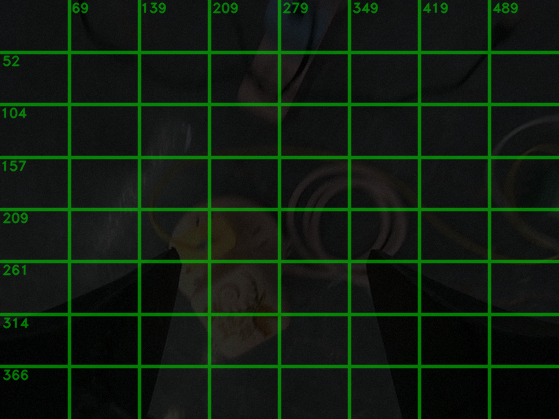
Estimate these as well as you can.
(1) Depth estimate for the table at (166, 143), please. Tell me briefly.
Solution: I'd say 12.3 in.
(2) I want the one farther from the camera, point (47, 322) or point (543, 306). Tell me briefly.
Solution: That would be point (543, 306).
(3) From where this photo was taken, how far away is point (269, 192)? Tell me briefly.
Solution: Estimated at 12.6 in.
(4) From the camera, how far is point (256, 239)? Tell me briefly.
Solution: Roughly 11.6 in.
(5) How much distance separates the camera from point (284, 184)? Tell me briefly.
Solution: Somewhere near 12.6 in.
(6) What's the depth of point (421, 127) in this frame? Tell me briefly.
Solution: 12.6 in.
